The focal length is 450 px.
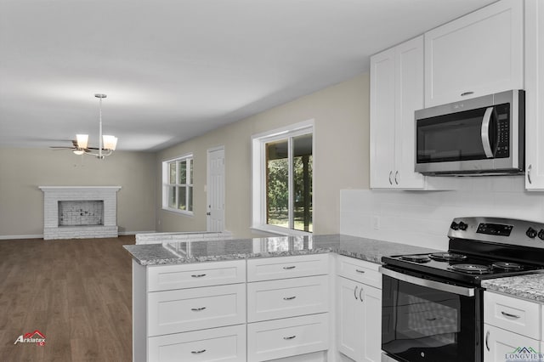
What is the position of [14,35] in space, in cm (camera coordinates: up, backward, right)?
(95, -294, -168)

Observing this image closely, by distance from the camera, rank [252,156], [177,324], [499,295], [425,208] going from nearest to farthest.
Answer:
[499,295], [177,324], [425,208], [252,156]

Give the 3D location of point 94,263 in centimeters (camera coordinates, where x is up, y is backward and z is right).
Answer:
(-142, -772, -303)

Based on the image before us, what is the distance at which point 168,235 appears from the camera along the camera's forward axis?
5223 millimetres

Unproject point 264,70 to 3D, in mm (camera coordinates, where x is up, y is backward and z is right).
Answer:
(937, -3816, -61)

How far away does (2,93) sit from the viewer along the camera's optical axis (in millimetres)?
4707

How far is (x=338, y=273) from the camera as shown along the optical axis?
323cm

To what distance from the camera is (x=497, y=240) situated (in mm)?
2625

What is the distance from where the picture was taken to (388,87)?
3174 mm

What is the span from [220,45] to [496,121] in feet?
6.08

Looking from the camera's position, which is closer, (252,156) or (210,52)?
(210,52)

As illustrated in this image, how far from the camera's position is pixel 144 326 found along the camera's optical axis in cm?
277

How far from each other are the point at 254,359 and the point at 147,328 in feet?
2.50

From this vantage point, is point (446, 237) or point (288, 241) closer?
point (446, 237)

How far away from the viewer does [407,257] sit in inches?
105

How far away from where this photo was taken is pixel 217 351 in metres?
2.86

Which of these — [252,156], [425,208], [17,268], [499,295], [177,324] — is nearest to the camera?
[499,295]

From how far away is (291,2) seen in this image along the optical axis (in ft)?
7.98

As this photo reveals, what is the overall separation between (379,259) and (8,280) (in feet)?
18.5

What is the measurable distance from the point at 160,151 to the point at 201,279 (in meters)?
9.78

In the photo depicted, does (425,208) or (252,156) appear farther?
(252,156)

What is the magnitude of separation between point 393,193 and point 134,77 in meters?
2.47

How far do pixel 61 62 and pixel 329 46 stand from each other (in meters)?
2.11
